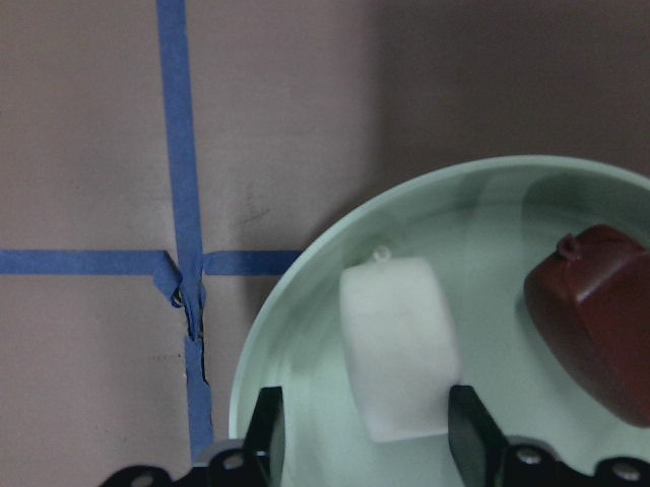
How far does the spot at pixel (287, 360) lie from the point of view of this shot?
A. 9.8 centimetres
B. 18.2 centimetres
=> B
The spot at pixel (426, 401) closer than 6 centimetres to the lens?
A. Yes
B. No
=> B
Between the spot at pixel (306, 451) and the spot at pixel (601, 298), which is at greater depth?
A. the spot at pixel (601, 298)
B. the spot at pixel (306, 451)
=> B
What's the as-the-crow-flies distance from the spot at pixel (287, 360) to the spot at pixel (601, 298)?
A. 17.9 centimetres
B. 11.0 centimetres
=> B
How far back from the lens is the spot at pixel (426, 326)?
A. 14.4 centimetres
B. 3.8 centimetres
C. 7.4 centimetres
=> A
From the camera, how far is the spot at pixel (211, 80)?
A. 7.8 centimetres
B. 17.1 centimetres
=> B
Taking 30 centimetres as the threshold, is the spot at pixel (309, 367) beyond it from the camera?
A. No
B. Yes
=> A
